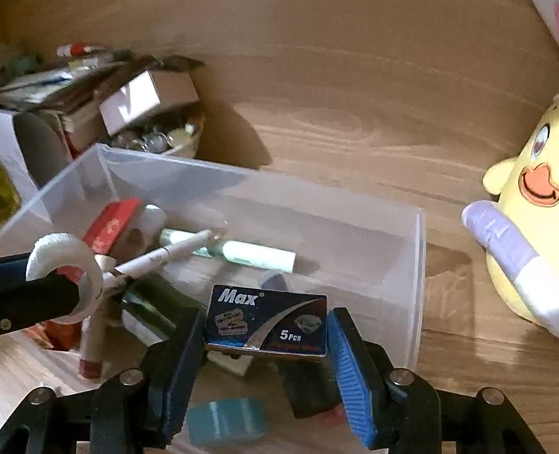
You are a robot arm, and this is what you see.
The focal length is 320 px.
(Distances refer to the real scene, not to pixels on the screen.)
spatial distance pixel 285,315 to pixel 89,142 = 27.8 cm.
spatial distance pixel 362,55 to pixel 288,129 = 10.7 cm.
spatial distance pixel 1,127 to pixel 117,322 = 22.7 cm.
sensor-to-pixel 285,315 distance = 12.1 cm.
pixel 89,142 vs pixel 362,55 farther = Pixel 89,142.
